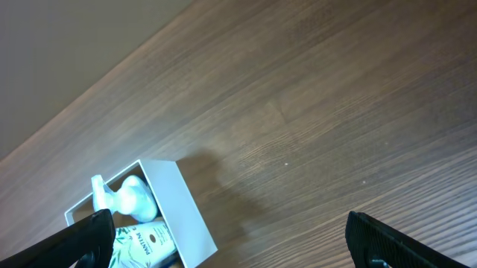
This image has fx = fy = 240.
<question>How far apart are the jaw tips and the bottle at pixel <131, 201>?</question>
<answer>approximately 306 millimetres</answer>
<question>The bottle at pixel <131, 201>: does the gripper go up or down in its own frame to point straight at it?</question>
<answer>down</answer>
